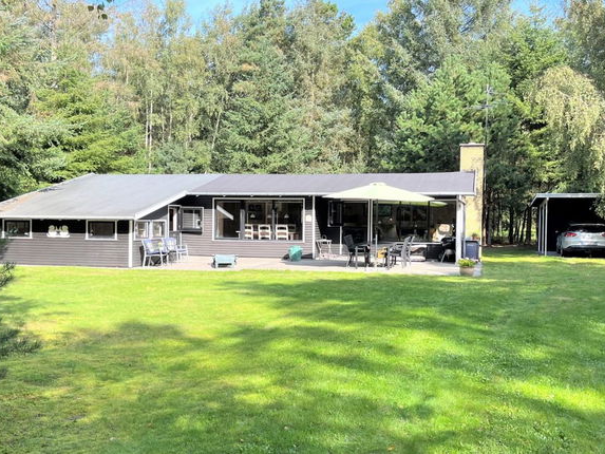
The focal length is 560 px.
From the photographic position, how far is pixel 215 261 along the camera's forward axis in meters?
15.6

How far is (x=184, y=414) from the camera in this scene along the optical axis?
4.24m

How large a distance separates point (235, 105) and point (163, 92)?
5286mm

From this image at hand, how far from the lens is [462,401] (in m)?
4.40

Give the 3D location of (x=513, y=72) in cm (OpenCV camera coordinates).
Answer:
(1195, -875, 3174)

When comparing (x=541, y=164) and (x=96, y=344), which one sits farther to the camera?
(x=541, y=164)

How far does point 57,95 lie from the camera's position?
25745 millimetres

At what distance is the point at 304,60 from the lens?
137ft

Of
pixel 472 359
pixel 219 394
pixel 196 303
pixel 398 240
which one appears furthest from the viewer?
pixel 398 240

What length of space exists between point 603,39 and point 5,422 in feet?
68.3

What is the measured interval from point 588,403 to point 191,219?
16.7 m

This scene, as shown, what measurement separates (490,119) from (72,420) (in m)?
28.7

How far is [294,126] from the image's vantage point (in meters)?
35.3

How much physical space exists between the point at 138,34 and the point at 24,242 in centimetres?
2508

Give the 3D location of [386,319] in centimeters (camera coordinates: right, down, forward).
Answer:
(116, 126, 767)

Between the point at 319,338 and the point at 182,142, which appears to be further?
the point at 182,142

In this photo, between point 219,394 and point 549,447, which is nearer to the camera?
point 549,447

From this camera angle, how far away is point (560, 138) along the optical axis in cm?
1901

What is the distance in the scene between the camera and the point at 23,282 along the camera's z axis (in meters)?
12.5

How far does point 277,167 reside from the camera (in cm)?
3397

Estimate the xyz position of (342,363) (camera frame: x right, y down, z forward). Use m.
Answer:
(0.39, 1.33, 5.46)

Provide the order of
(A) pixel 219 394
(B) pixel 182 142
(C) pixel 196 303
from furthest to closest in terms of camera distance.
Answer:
1. (B) pixel 182 142
2. (C) pixel 196 303
3. (A) pixel 219 394

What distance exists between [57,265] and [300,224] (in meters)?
7.68
